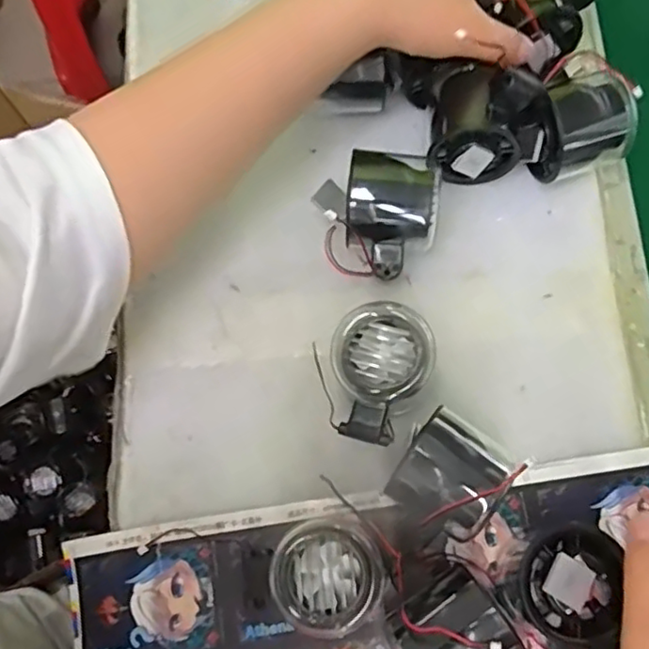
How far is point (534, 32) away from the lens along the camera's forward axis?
40.8cm

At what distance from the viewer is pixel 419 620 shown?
302 millimetres

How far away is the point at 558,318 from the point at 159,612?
11.76 inches

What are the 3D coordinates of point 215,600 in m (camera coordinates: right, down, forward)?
(-0.061, 0.157, 0.349)

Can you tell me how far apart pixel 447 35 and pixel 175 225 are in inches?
7.32

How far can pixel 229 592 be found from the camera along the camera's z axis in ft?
1.150

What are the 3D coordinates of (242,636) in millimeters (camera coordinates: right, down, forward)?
(-46, 175, 342)

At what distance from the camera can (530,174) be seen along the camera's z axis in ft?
1.380

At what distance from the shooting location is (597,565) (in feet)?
0.971

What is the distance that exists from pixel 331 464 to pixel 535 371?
13.9cm

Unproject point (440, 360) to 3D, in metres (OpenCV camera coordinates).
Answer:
(0.073, 0.023, 0.386)

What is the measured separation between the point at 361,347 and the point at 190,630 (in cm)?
18.5

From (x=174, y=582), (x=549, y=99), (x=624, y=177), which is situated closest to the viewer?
(x=174, y=582)

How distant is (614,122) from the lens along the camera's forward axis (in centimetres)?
40.1

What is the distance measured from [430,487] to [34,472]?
0.689 m

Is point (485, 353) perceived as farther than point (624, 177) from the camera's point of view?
No

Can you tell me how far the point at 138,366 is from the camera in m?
0.402

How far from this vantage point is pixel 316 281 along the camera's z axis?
0.408 metres

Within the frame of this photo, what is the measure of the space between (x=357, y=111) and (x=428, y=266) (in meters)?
0.120

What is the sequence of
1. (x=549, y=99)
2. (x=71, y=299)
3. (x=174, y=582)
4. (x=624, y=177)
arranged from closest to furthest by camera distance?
(x=71, y=299) < (x=174, y=582) < (x=549, y=99) < (x=624, y=177)

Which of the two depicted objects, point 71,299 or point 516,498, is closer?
point 71,299

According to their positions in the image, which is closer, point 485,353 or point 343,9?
point 343,9

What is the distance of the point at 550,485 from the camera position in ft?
1.181
